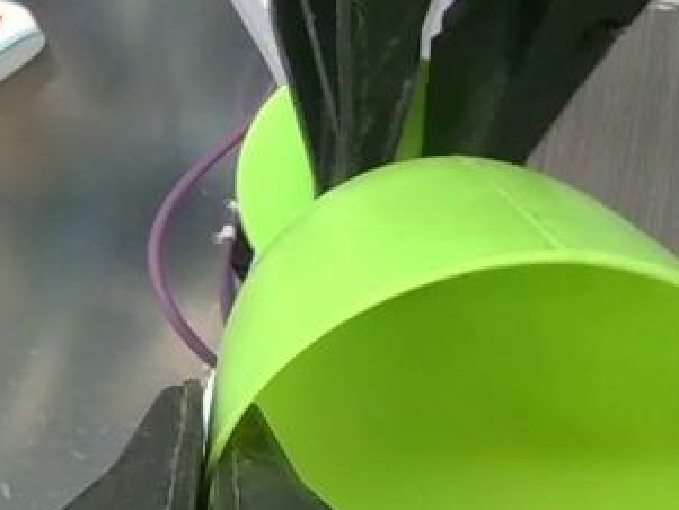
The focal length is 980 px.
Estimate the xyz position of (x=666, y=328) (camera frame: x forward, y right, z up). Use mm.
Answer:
(149, 47, -11)

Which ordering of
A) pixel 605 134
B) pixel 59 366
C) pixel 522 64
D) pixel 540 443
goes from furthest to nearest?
pixel 605 134 → pixel 59 366 → pixel 522 64 → pixel 540 443

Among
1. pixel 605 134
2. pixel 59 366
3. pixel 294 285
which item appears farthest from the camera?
pixel 605 134

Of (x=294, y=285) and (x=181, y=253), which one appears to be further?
(x=181, y=253)

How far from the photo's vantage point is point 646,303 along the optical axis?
0.15m

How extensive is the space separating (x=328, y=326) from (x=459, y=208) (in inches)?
1.15

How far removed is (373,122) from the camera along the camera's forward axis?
0.20 m

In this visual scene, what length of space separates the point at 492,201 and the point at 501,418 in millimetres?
52

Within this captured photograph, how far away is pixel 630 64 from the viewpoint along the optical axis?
70.4 cm

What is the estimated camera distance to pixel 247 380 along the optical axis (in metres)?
0.12

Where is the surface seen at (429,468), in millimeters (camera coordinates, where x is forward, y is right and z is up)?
(170, 15, -37)

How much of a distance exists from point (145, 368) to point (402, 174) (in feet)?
1.62

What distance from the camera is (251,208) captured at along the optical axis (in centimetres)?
27.4

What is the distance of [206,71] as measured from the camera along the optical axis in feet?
2.37

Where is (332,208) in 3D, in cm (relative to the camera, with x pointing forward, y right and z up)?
(14.8, -0.1, 0.7)

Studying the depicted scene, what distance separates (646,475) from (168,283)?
51.6 centimetres

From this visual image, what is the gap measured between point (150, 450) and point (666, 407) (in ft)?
0.27

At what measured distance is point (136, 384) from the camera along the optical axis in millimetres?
613

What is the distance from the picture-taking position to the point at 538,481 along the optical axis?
166 millimetres

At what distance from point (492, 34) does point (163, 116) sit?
0.53 metres

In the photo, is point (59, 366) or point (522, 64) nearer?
point (522, 64)

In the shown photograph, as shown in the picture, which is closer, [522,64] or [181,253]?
[522,64]

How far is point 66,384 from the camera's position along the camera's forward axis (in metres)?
0.61
